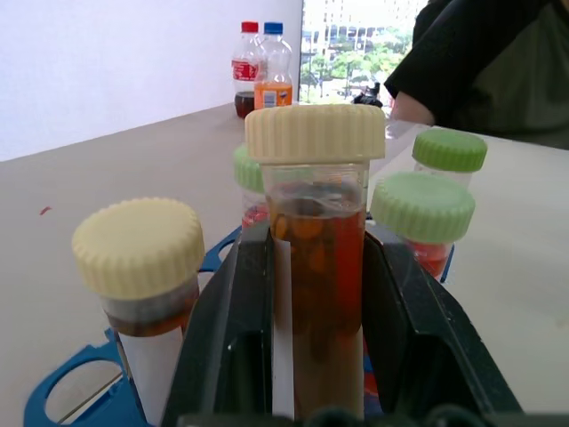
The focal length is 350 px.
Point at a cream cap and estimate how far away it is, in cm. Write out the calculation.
Position in the image: (137, 248)
Edge pixels: (79, 267), (201, 230)
Size in pixels = √((201 - 79)² + (267 - 230)²) = 127 px
Real size ≈ 3.3 cm
Distance = focal length · real size / size in pixels = 350 · 3.3 / 127 = 9.1 cm
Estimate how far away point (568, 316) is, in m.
0.230
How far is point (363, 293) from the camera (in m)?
0.088
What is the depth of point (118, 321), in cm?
10.0
